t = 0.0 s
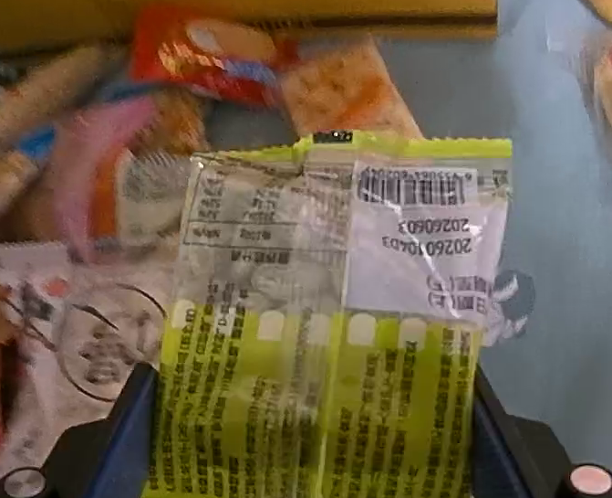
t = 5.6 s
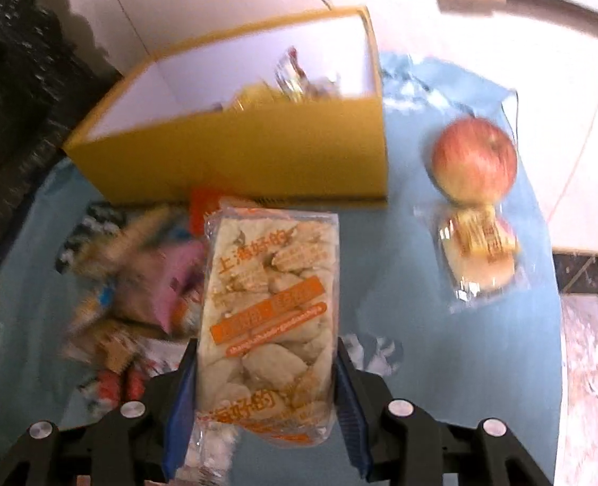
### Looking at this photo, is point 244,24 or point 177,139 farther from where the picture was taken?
point 244,24

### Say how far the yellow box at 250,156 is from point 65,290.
11.3 inches

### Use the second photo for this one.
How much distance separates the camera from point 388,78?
15.6 inches

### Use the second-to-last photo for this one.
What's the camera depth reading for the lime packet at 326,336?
4.3 inches

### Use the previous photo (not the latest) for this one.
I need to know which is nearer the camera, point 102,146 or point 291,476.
point 291,476

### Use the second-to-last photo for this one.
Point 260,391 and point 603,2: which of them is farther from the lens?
point 603,2

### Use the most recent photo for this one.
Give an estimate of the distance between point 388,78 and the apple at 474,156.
9.1 inches

